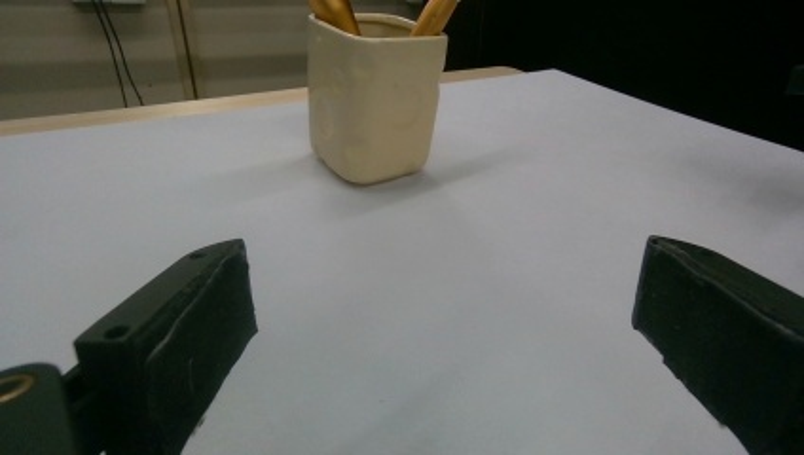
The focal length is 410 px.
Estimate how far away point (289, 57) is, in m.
1.52
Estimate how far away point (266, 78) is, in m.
1.50
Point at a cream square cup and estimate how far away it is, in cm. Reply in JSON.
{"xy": [376, 71], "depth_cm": 26.3}
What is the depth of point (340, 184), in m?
0.32
